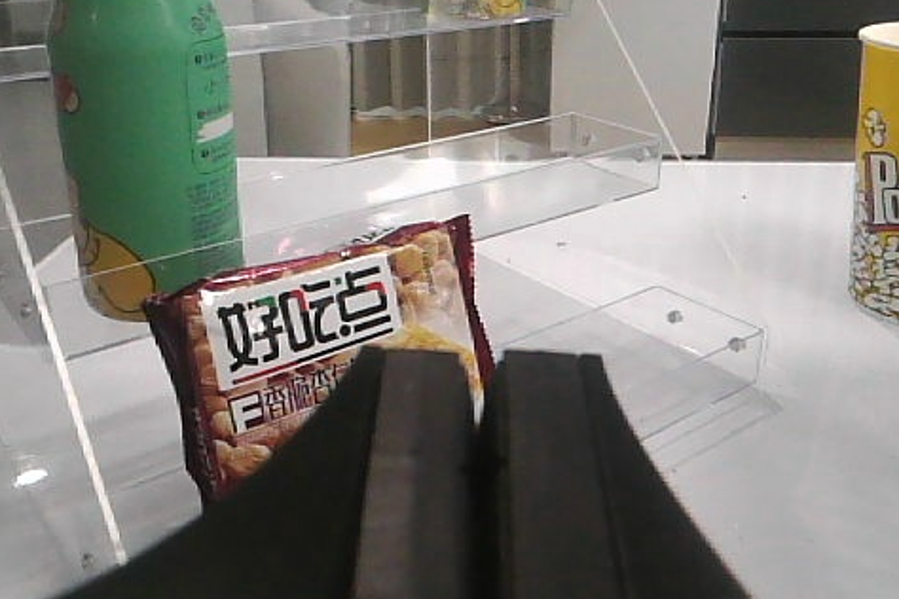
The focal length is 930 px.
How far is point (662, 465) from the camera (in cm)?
45.3
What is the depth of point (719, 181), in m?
0.871
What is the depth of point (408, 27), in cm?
50.0
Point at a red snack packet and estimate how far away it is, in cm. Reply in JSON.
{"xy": [258, 342], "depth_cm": 34.9}
